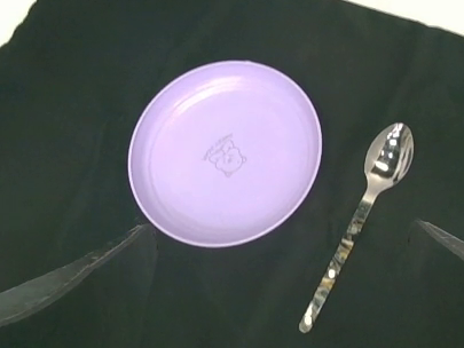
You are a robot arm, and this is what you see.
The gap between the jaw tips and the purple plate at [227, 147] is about 327 mm.
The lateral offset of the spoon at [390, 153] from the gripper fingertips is 99 mm right.
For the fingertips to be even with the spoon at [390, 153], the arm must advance 205 mm.
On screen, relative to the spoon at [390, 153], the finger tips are lower.
